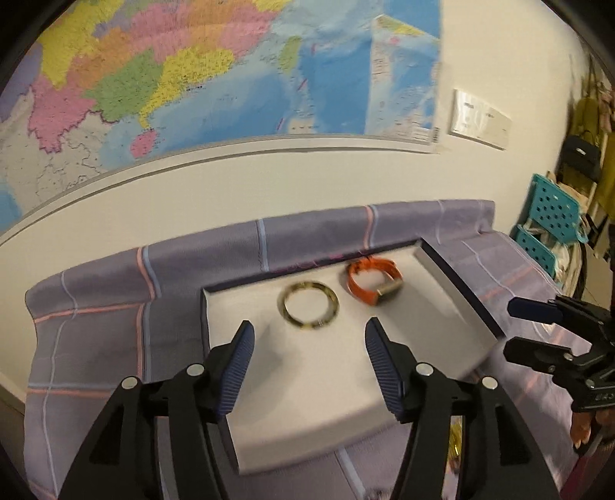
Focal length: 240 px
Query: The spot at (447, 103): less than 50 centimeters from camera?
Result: yep
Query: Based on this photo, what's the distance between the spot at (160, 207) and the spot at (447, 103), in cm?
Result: 46.8 centimeters
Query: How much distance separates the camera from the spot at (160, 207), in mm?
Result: 250 millimeters
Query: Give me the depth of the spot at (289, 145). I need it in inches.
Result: 10.3 inches
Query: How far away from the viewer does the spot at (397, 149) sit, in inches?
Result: 12.2 inches
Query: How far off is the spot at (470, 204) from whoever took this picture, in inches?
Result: 17.0 inches
